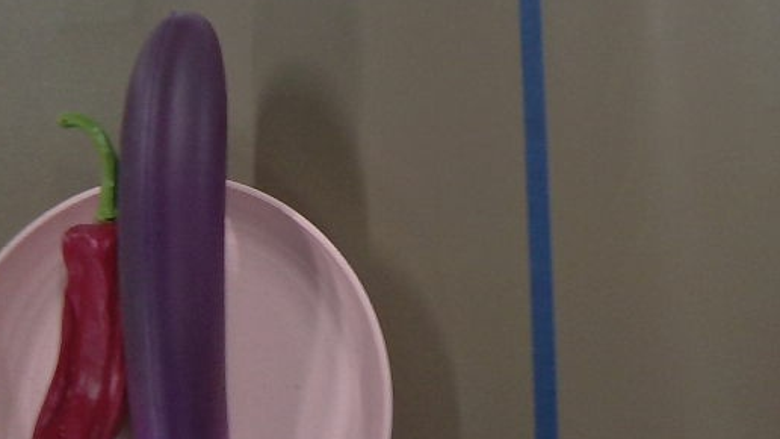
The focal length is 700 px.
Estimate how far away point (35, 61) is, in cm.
35.5
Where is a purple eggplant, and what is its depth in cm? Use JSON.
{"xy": [176, 109], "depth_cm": 27.0}
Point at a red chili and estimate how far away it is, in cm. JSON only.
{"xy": [85, 404], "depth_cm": 28.9}
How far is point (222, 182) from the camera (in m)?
0.28
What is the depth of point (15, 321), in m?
0.32
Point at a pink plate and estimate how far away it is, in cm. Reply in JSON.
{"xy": [310, 389], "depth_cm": 31.4}
